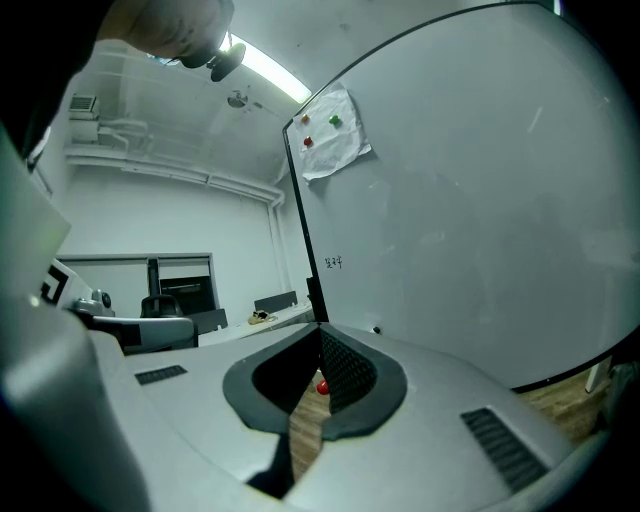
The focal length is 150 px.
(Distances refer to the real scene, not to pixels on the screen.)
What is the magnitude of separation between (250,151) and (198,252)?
197.4 centimetres

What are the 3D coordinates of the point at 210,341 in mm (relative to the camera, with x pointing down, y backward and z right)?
(869, -1158, -1080)

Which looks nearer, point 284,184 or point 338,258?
point 338,258

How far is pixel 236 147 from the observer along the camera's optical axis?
2.114 meters

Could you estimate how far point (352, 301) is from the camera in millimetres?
328

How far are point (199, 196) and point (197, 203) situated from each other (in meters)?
0.132

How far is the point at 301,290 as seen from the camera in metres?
2.632

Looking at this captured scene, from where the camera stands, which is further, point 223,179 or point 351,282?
point 223,179

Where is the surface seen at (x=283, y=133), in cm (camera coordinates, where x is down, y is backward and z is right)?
(-45.6, -48.1, -14.3)

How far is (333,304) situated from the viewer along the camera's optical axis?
363 millimetres

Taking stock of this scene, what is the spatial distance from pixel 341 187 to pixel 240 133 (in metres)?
2.716

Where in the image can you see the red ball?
[321,386]

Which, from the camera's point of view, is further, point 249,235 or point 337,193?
point 249,235

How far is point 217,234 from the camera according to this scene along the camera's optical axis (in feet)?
6.629

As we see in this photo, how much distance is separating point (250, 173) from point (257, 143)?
2.223 ft

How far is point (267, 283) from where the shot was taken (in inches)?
94.75

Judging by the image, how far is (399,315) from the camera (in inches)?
10.19

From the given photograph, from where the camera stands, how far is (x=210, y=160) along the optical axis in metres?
2.084

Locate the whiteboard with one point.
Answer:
[480, 220]
